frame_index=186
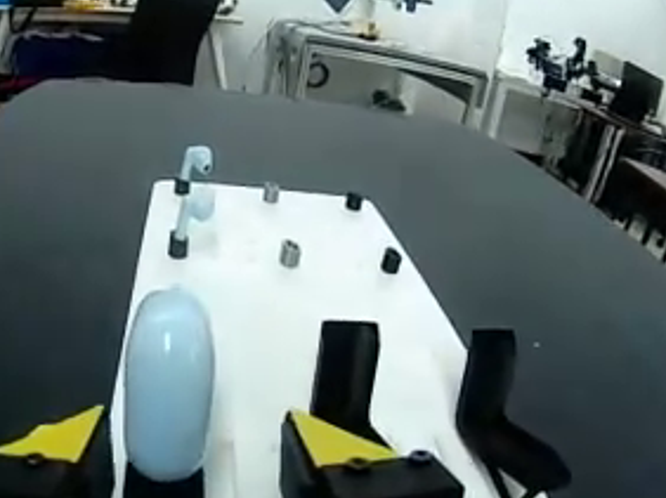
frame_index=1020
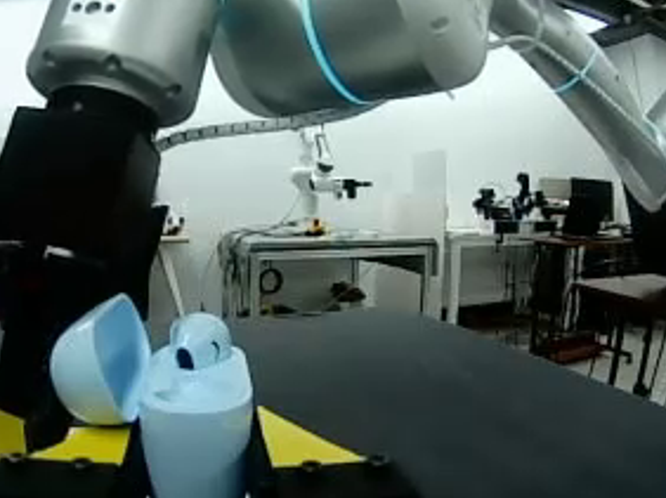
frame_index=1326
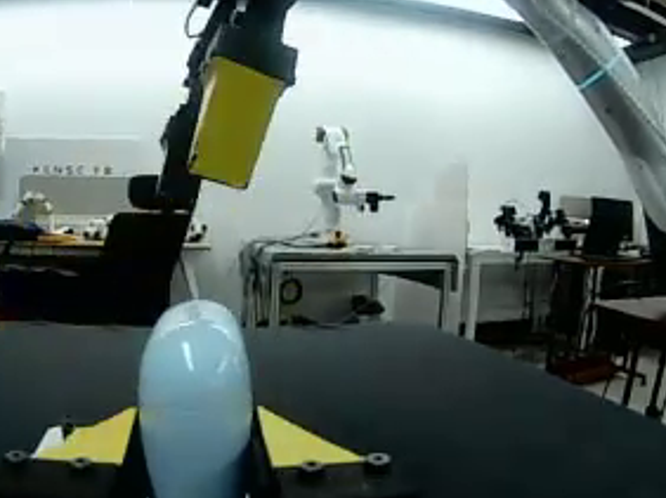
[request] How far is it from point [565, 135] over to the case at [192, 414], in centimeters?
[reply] 430.4 cm
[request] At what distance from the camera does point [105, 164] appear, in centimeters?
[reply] 279.1 cm
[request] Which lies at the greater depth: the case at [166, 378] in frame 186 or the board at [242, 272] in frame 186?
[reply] The board
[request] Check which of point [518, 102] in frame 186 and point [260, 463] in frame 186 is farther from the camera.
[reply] Point [518, 102] in frame 186
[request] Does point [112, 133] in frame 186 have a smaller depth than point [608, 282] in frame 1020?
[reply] Yep
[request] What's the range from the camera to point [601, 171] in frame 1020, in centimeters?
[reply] 405.3 cm
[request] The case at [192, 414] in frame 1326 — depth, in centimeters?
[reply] 8.7 cm
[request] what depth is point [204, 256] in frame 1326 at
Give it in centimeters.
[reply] 296.2 cm
